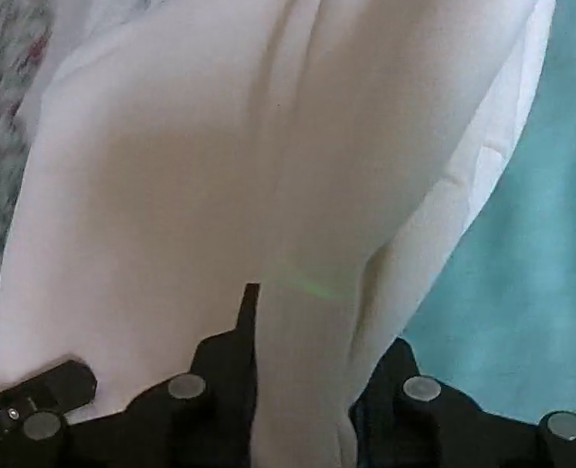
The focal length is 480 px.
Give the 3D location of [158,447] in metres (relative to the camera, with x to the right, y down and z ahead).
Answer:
(-0.019, 0.033, 0.065)

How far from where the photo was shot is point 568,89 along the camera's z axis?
141 millimetres

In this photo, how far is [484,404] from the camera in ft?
0.45

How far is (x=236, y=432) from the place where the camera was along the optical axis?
0.236 feet

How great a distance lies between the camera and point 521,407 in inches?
5.04

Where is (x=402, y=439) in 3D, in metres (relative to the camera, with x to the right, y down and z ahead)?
(0.018, 0.034, 0.072)

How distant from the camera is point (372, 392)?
3.21 inches

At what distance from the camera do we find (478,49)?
8.3 centimetres

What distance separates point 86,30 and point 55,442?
1.824 feet

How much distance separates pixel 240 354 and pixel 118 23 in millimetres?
517

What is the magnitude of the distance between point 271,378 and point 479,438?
0.121 feet

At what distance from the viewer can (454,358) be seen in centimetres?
14.9

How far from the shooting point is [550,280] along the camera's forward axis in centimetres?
13.3

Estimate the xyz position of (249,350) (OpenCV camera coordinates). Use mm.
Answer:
(-7, 22, 89)

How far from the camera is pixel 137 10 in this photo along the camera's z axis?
1.636 feet
